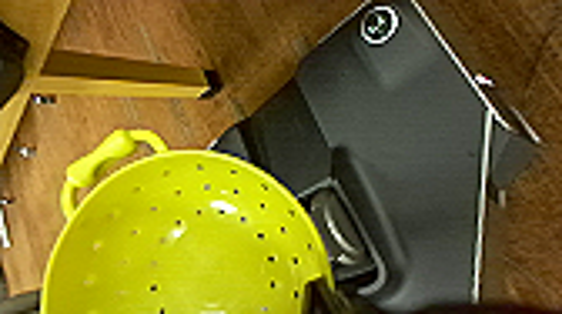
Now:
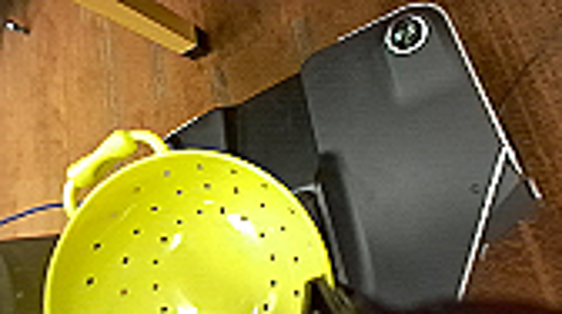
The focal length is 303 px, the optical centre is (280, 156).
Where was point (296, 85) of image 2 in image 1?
[295, 91]
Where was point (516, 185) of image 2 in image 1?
[509, 140]
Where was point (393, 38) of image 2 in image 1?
[367, 31]
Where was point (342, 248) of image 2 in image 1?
[368, 229]
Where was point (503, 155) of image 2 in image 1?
[490, 117]
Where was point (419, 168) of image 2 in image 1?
[419, 144]
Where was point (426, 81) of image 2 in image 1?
[407, 64]
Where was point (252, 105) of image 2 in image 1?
[262, 115]
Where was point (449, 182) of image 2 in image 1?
[448, 151]
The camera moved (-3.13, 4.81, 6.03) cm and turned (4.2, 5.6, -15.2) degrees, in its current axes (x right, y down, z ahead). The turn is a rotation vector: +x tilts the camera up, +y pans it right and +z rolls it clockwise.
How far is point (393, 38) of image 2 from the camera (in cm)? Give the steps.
Same point in image 1: (367, 31)
Lens distortion: small
With the camera's turn undone = (367, 31) rotated by (-4.2, -5.6, 15.2) degrees = (359, 81)
Disparity in y = 81 - 38 = 43 px
Pixels from centre = 81 - 156 = -75 px
Depth = (focal length · move down - pixels from centre · move ahead) / disparity = (303 · 4.81 - (-75) · 6.03) / 43 = (1457.43 - (-452.25)) / 43 = 1909.68 / 43 = 44.4 cm
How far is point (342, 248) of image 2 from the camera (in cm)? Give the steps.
Same point in image 1: (368, 229)
Lens distortion: small
With the camera's turn undone = (368, 229) rotated by (-4.2, -5.6, 15.2) degrees = (314, 268)
Disparity in x = 314 - 342 = -28 px
Pixels from centre = 314 - 280 = 34 px
Depth = (focal length · move right - pixels from centre · move ahead) / disparity = (303 · (-3.13) - 34 · 6.03) / (-28) = (-948.39 - 205.02) / (-28) = -1153.41 / (-28) = 41.2 cm
